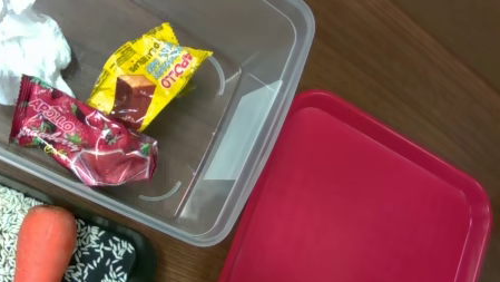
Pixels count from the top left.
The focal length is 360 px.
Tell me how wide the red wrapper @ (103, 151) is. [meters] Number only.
0.049

